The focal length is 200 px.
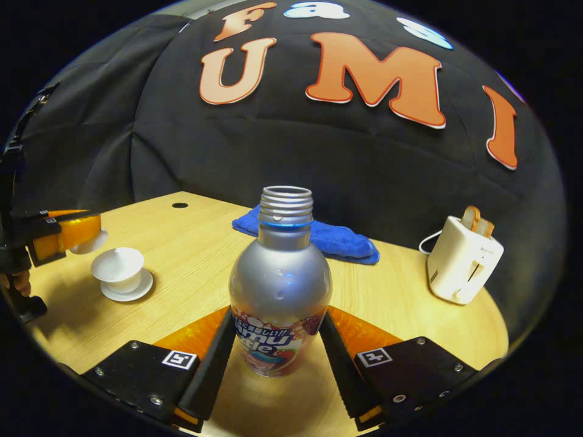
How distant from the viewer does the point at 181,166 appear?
576mm

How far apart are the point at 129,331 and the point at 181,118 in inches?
26.84

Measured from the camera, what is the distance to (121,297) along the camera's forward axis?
15.7 centimetres

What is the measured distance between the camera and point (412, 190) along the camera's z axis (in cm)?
38.0

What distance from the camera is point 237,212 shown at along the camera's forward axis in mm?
517

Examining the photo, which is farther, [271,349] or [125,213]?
[125,213]

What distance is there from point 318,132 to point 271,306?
42.4cm

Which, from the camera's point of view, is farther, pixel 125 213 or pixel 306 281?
pixel 125 213

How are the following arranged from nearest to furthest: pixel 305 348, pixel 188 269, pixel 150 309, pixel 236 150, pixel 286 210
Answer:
pixel 286 210 < pixel 305 348 < pixel 150 309 < pixel 188 269 < pixel 236 150

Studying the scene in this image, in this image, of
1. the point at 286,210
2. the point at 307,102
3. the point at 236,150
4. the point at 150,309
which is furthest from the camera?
the point at 236,150

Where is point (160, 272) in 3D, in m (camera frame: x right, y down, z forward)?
(-0.195, 0.091, 0.233)

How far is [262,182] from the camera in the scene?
50.9cm

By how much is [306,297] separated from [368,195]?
1.304 feet

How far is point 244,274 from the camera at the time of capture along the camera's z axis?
8.7 cm

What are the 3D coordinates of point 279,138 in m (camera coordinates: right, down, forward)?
(-0.027, -0.221, 0.441)

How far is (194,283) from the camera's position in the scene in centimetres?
23.6

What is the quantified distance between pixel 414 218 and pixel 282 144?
1.243ft

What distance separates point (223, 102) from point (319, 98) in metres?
0.275

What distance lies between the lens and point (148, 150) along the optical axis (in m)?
0.575

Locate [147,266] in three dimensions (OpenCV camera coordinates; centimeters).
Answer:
(-22.3, 8.4, 23.7)

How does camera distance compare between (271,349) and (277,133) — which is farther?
(277,133)

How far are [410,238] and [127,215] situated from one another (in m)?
0.747

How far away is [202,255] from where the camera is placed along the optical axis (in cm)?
30.1
